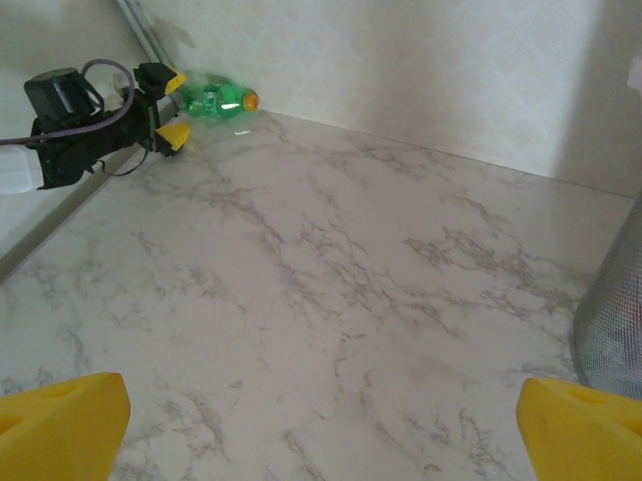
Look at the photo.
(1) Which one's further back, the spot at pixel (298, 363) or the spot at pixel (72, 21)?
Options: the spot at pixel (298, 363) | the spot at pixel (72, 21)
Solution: the spot at pixel (72, 21)
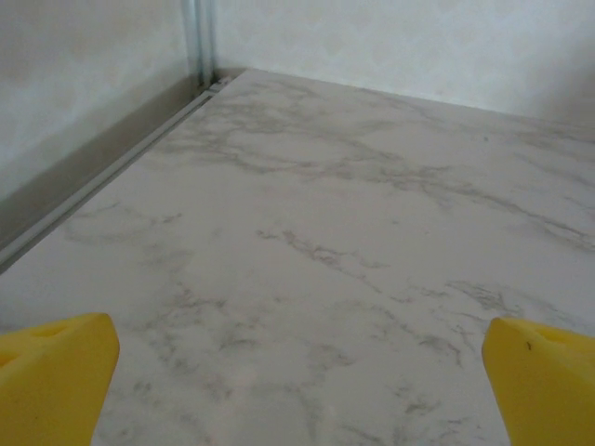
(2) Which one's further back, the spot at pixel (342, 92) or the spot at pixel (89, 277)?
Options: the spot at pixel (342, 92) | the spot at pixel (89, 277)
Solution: the spot at pixel (342, 92)
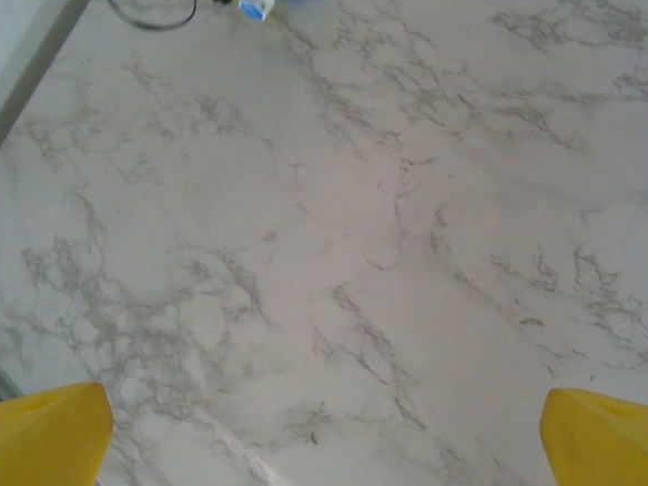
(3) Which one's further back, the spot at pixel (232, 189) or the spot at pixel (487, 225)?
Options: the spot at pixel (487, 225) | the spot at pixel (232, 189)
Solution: the spot at pixel (232, 189)
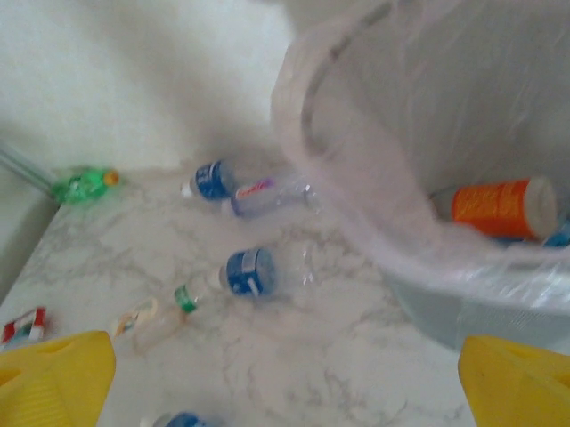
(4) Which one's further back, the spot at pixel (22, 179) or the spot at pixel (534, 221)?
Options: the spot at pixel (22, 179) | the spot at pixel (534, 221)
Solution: the spot at pixel (22, 179)
